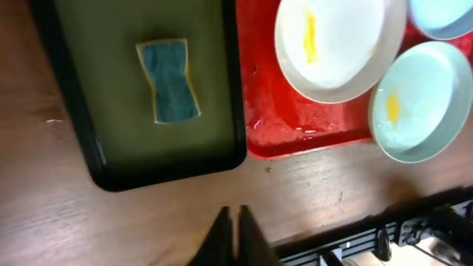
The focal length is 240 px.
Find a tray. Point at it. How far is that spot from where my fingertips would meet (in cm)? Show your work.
Where the fingertips would meet: pixel (235, 218), depth ≈ 9.5 cm
Tray: pixel (142, 154), depth ≈ 31.4 cm
Ahead = object depth − fingertip depth = 31.4 − 9.5 = 21.9 cm
Right of the fingertips ≈ -12.4 cm
Down from the fingertips ≈ -0.7 cm
Total distance = √(ahead² + right² + down²) = √(21.9² + (-12.4)² + (-0.7)²) = 25.2 cm
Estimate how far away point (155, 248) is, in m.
0.375
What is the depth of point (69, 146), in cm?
29.3
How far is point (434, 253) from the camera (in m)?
0.529
